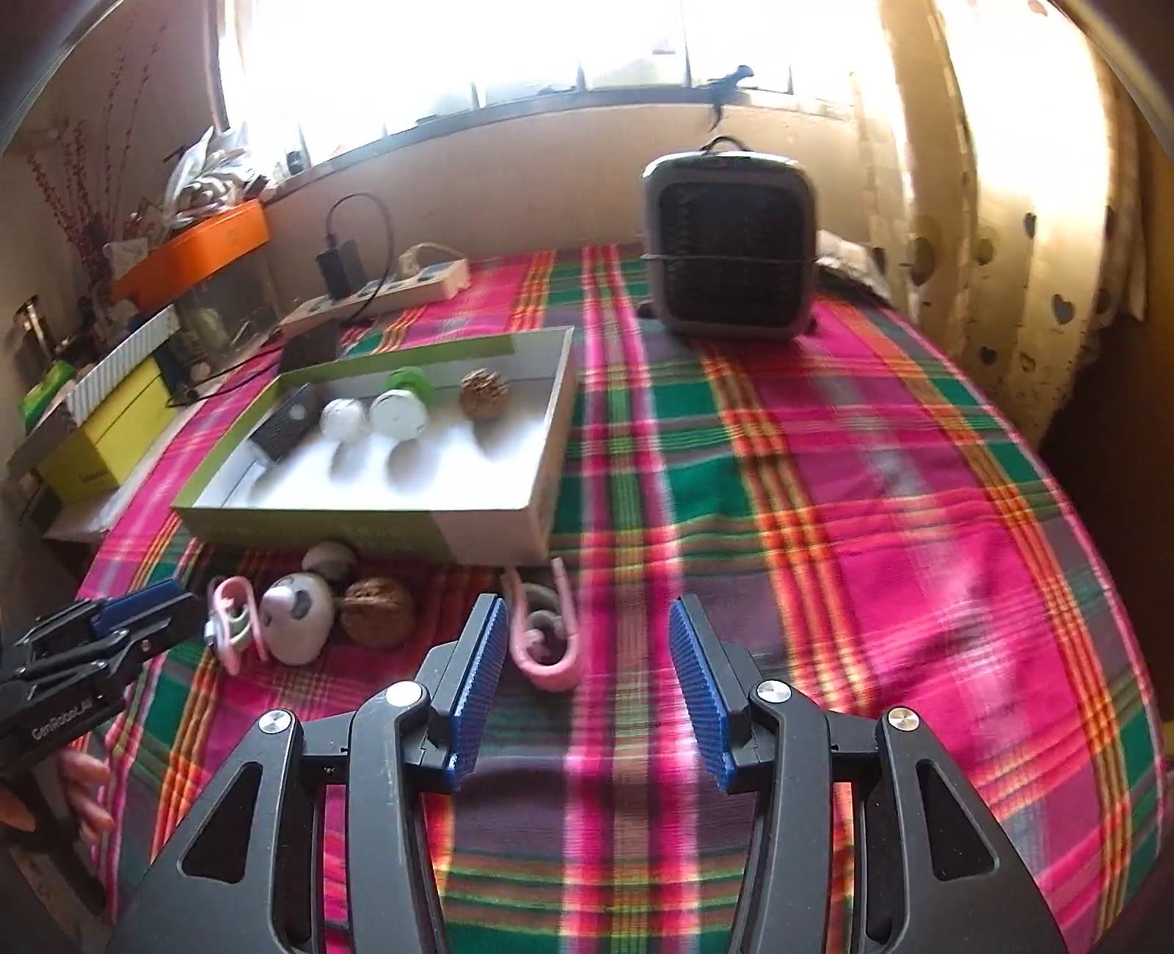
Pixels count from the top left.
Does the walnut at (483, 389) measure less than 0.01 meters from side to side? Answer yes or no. No.
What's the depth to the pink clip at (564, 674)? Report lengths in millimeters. The depth is 134 millimeters.
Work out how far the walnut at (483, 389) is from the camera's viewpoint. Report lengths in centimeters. 24.2 centimeters.
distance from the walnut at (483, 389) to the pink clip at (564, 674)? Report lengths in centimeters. 16.5 centimeters or so.
